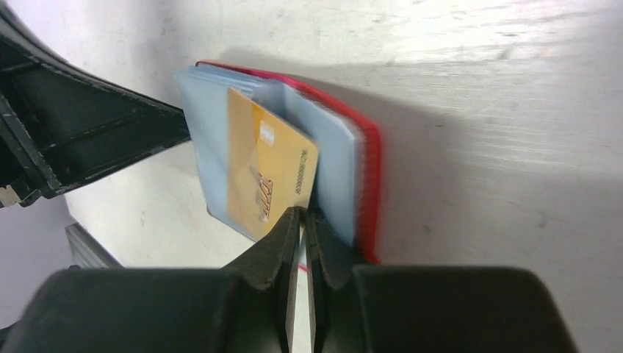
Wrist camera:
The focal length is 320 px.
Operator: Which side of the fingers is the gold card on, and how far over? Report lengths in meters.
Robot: Left 0.013 metres
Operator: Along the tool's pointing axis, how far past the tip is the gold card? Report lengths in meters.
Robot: 0.017 metres
